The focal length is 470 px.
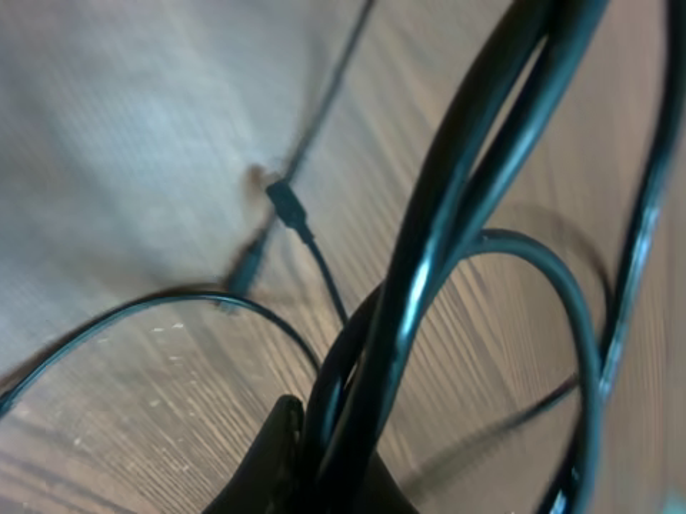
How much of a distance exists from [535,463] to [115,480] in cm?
44.8

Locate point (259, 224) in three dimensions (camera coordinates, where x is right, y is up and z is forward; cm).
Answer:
(-4.6, 1.8, 25.5)

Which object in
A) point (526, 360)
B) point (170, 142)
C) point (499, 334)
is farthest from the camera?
point (526, 360)

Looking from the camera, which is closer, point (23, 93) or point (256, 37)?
point (23, 93)

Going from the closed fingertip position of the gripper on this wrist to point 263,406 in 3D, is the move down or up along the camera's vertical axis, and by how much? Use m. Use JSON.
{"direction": "down", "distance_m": 0.062}

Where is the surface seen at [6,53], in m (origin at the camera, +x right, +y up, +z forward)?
(-0.131, 0.079, 0.174)

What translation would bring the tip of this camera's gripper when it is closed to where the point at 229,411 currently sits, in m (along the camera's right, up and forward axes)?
(-0.065, -0.062, 0.189)

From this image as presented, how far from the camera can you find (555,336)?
0.46 metres

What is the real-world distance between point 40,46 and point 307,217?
0.488ft

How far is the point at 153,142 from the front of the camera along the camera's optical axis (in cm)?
21.2

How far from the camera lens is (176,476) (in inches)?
10.92

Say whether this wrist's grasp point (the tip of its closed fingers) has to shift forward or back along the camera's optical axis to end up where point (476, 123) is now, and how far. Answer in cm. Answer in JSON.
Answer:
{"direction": "back", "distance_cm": 3.2}

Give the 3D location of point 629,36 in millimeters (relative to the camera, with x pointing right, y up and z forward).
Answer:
(227, 175, 376)

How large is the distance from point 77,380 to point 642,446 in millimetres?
759

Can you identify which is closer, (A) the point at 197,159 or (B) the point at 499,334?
(A) the point at 197,159

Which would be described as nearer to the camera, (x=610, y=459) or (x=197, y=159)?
(x=197, y=159)

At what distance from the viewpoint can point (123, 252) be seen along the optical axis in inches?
8.69

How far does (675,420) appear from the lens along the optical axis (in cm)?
71.1

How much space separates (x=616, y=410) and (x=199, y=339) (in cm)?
56.5

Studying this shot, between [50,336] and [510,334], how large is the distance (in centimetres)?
35.5

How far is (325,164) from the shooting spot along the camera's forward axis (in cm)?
26.5

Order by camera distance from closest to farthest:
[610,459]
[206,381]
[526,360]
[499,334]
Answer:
1. [206,381]
2. [499,334]
3. [526,360]
4. [610,459]

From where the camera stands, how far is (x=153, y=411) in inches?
10.08

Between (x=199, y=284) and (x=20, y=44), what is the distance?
0.13 m

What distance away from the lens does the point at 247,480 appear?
0.06 meters

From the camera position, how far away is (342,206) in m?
0.28

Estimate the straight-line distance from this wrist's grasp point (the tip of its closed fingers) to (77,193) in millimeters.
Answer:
168
